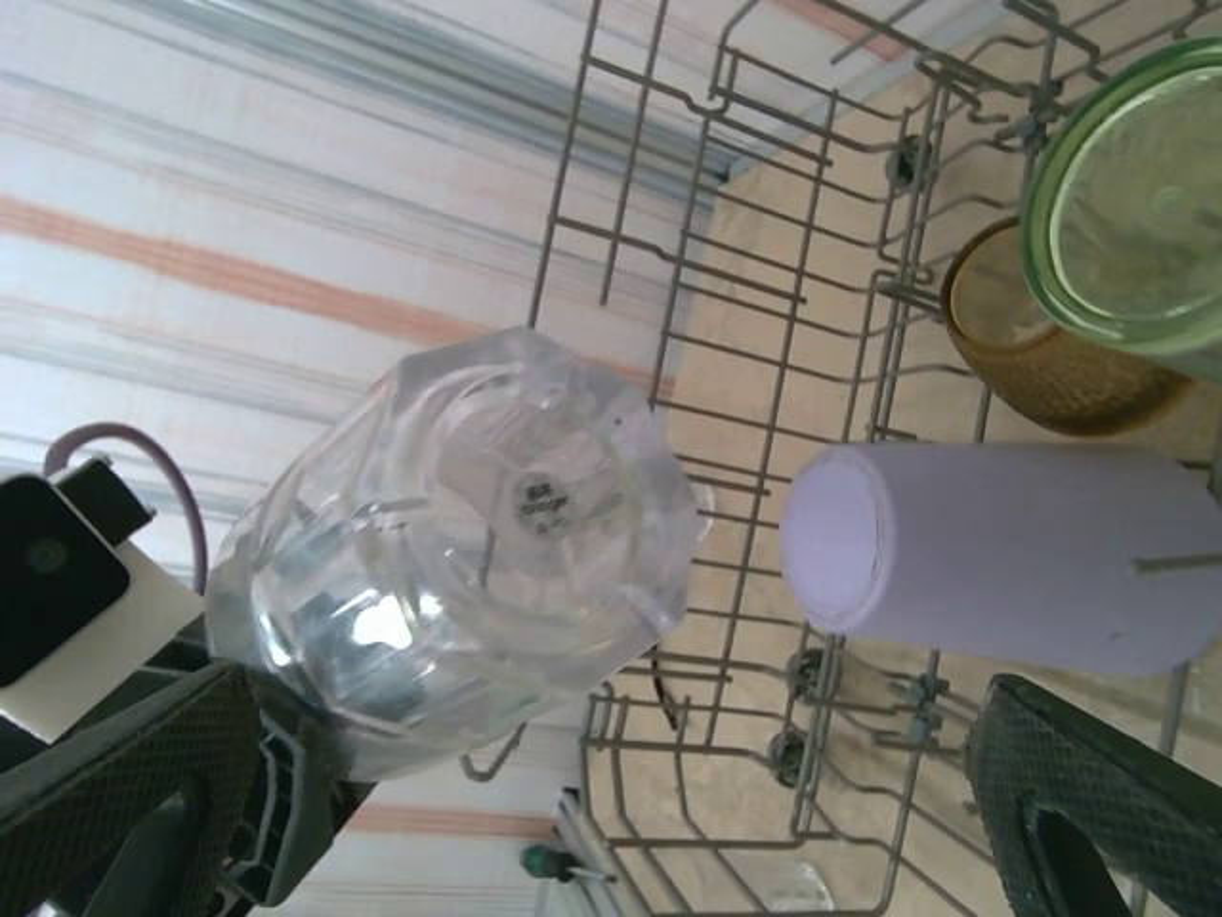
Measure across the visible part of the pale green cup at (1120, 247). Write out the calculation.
Actual span: about 5.8 cm
Edge pixels: (1120, 73), (1120, 350)
Span in pixels = 350 - 73 = 277 px
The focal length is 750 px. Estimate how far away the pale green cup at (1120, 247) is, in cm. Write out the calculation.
Distance = focal length * actual span / span in pixels = 750 * 5.8 / 277 = 15.7 cm
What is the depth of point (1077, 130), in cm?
16.6
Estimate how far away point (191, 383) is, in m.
0.733
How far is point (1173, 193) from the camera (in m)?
0.149
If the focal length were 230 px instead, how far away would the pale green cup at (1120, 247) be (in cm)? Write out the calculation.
Distance = focal length * actual span / span in pixels = 230 * 5.8 / 277 = 4.8 cm
